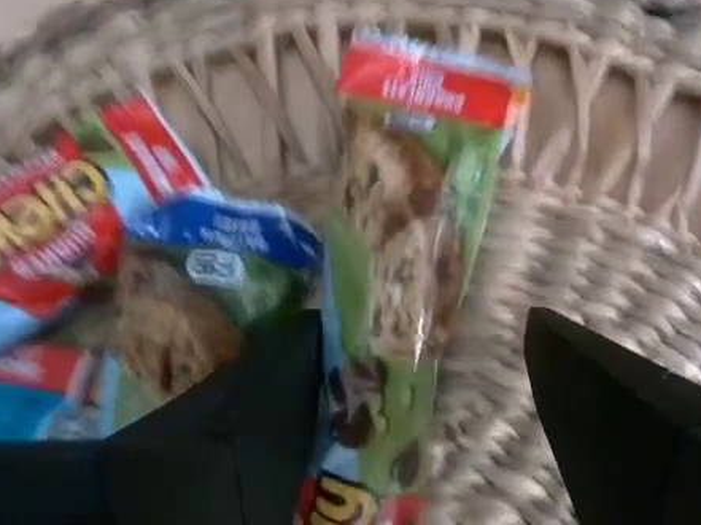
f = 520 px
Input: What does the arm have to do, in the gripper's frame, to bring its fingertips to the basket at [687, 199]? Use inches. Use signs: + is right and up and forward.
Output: (+2.5, +0.9, +0.9)
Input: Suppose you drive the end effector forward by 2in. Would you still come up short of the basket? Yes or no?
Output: no
